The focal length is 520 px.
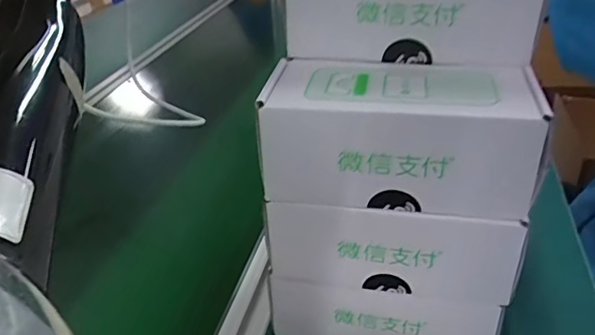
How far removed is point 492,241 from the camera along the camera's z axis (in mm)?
363

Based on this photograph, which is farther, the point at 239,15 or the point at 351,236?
the point at 239,15

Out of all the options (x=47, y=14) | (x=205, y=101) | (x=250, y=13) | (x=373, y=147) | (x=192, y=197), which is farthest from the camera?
(x=192, y=197)

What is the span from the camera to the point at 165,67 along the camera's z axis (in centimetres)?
55.7

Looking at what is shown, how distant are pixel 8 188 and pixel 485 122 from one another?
26.7cm

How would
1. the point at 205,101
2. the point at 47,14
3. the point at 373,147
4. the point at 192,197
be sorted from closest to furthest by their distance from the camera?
1. the point at 47,14
2. the point at 373,147
3. the point at 205,101
4. the point at 192,197

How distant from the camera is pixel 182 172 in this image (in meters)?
0.61

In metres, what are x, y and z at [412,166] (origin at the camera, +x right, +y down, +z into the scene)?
(0.076, -0.001, 0.345)

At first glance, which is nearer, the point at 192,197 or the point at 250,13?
the point at 250,13

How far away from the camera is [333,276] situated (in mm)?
412

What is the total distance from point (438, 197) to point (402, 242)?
4.6 centimetres

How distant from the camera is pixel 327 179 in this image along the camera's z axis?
0.36 meters

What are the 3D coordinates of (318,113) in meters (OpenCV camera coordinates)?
(0.014, -0.035, 0.339)

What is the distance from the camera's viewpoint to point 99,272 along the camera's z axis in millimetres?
672

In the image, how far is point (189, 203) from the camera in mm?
633

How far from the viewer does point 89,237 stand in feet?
2.16

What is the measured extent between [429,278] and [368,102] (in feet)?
0.47

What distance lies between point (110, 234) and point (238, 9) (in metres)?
0.35

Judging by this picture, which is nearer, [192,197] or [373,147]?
[373,147]

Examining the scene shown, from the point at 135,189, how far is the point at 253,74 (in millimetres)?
230

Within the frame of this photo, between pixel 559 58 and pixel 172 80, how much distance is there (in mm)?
719

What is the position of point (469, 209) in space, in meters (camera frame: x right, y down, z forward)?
(0.117, 0.028, 0.355)

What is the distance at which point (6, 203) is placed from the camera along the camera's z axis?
0.12 m
